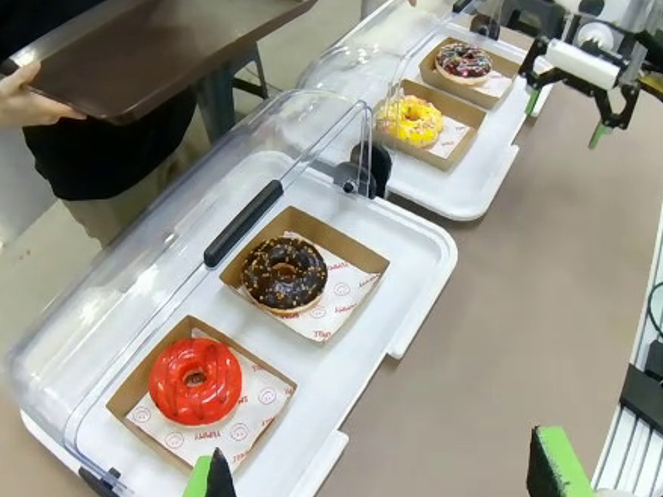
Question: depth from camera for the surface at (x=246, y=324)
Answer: 22.4 inches from the camera.

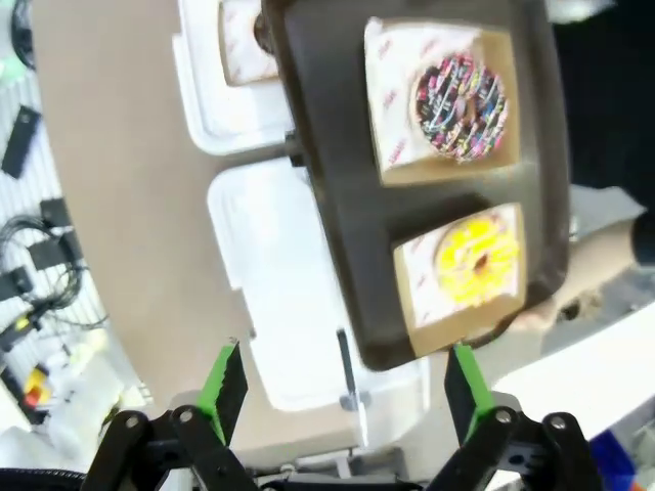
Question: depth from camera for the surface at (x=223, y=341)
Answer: 24.4 inches from the camera.

